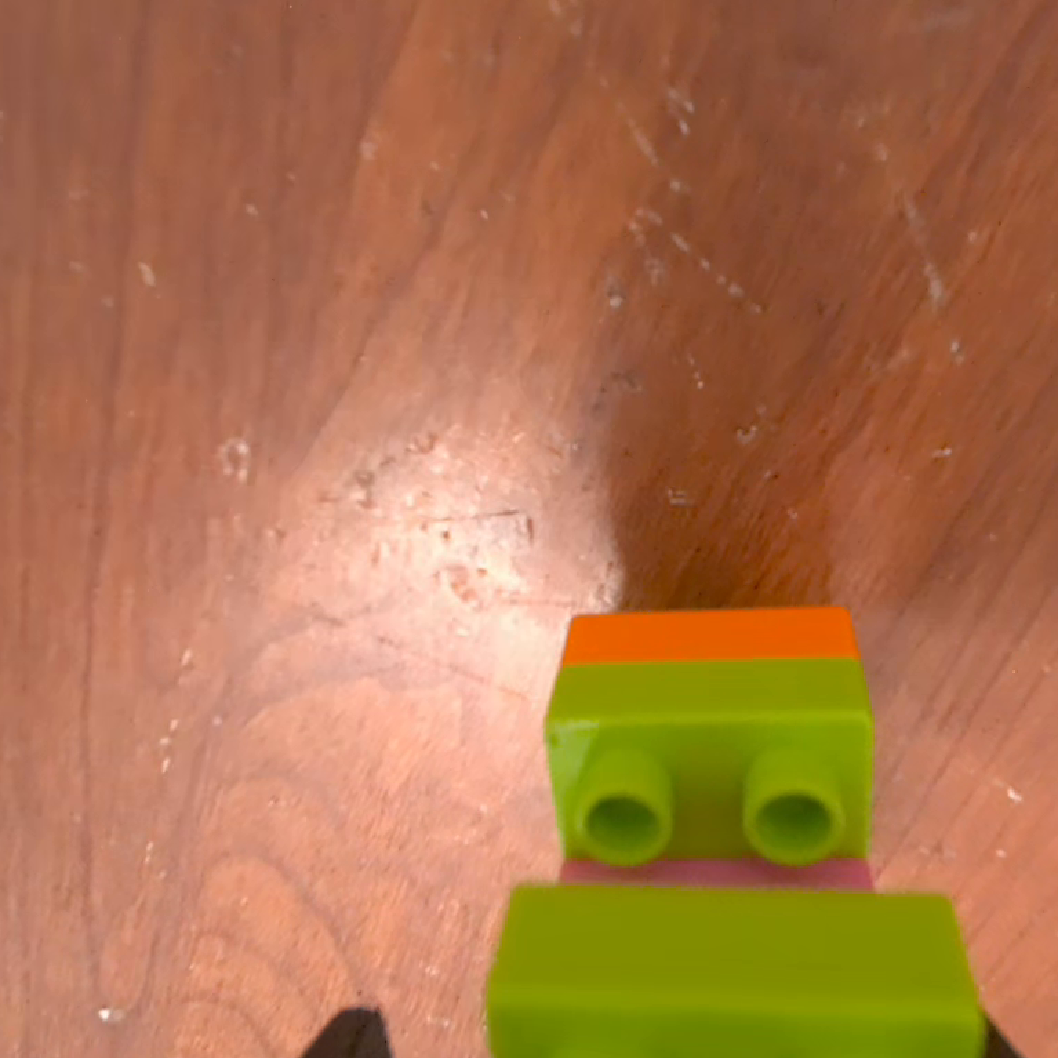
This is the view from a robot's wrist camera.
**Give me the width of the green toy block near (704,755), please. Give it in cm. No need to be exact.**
2 centimetres.

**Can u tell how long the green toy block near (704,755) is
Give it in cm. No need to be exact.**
3 centimetres.

